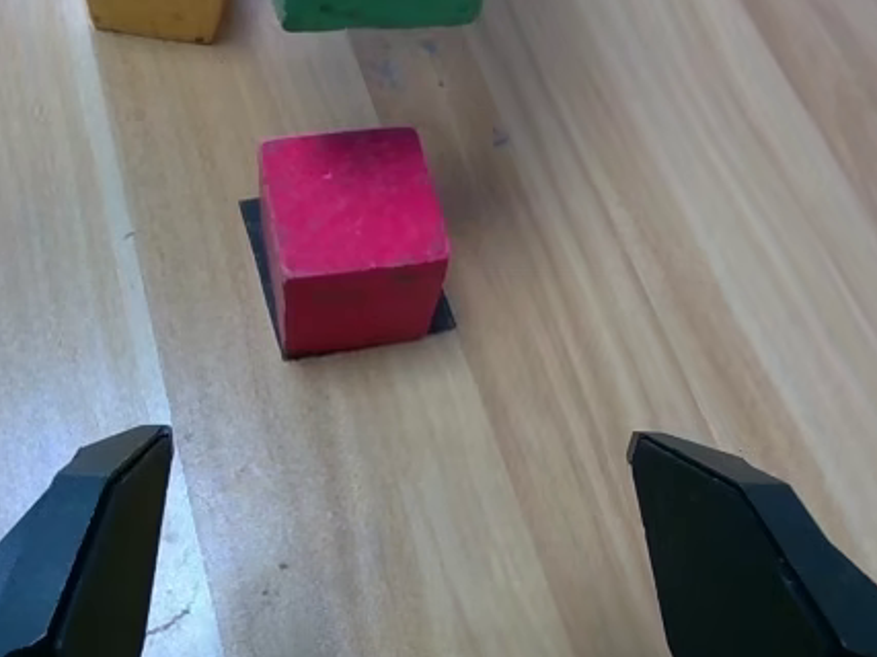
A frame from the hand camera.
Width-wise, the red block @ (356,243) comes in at 4.1 centimetres.
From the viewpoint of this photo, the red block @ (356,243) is 18.7 centimetres away.
